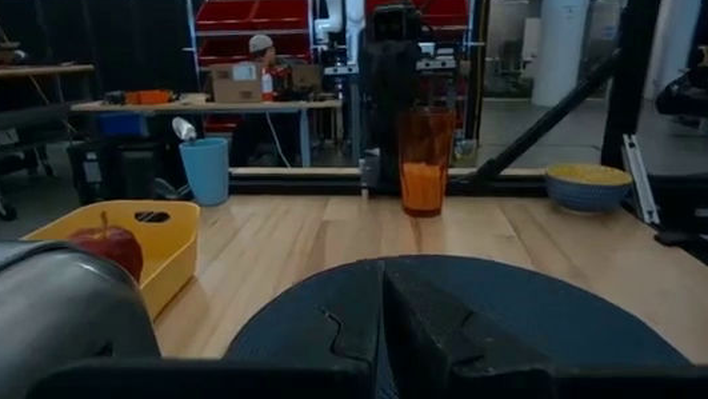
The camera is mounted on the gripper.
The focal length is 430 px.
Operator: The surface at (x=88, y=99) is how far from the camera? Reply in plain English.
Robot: Roughly 3.92 m.
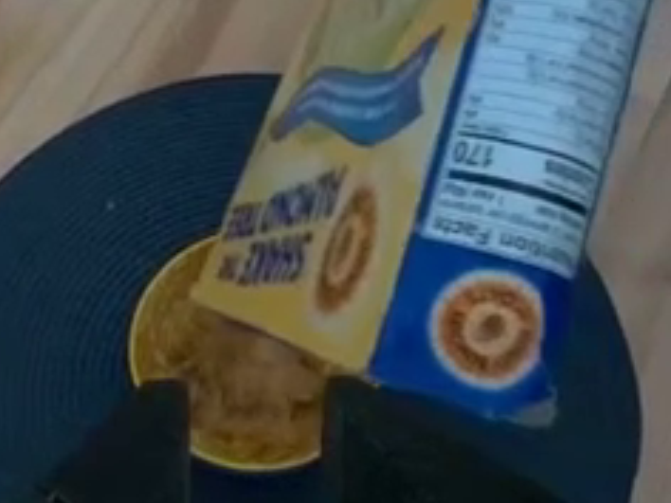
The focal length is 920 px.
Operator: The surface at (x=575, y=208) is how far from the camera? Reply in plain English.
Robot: Roughly 0.25 m.
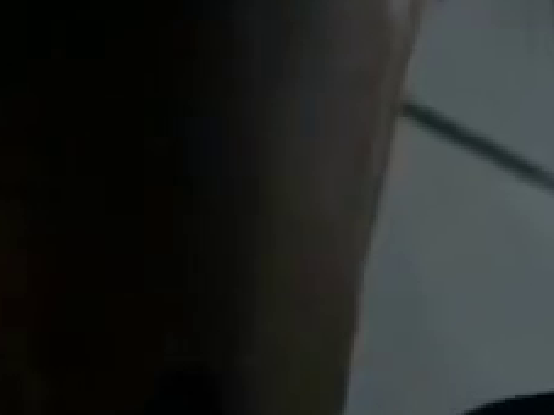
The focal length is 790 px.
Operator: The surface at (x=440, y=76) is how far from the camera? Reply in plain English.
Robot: Roughly 2.44 m.
